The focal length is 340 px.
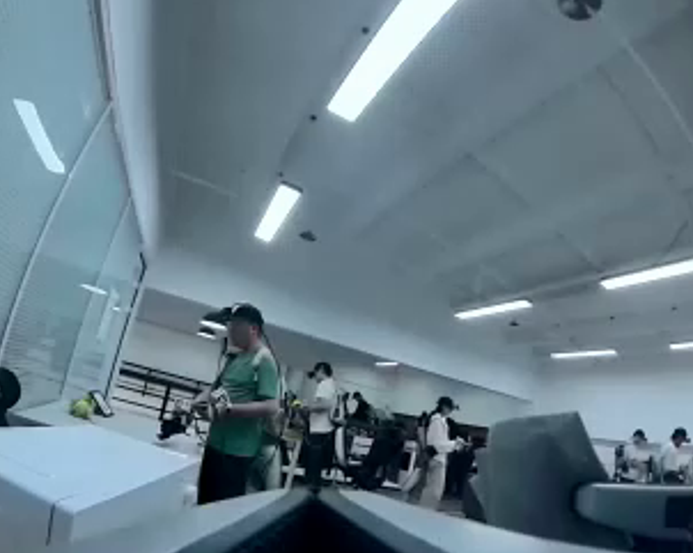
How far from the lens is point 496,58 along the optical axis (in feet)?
7.543

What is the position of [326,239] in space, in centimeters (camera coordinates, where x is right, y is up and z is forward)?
(-27.0, 52.3, 491.1)

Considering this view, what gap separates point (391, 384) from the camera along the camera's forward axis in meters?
5.296

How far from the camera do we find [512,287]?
5437mm

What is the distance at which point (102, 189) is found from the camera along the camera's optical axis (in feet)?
5.931

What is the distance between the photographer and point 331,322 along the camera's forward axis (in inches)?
193.44

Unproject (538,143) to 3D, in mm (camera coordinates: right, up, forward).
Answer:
(1720, 1220, 2928)

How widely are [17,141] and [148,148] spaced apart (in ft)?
5.472

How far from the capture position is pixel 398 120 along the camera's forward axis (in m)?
2.975

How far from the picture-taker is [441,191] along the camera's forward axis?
3.732m

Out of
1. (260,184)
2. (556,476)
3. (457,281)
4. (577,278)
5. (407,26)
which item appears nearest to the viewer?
(556,476)

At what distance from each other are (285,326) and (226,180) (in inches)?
82.04

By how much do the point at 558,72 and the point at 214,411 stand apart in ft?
10.611

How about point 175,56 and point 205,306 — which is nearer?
point 175,56

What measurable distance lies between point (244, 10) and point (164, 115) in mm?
1026

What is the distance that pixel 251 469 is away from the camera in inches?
69.04

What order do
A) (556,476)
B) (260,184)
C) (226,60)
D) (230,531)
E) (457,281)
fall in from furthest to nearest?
1. (457,281)
2. (260,184)
3. (226,60)
4. (556,476)
5. (230,531)

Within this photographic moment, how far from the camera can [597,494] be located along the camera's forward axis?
169 millimetres

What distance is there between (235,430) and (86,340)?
4.953ft

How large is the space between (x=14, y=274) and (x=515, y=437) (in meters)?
1.687

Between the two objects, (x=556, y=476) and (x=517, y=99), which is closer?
(x=556, y=476)

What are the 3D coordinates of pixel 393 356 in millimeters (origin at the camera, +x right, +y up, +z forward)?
(728, -1209, 5161)

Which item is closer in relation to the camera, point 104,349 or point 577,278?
point 104,349
